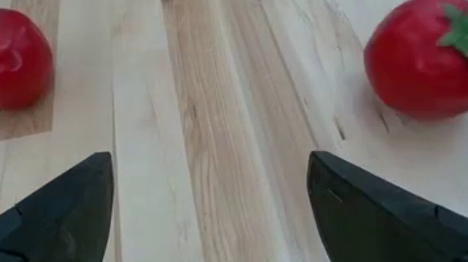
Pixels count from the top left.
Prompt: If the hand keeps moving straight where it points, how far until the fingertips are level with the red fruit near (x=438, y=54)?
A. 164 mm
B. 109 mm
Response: B.

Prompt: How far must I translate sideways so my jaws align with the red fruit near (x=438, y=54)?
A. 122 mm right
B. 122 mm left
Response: A.

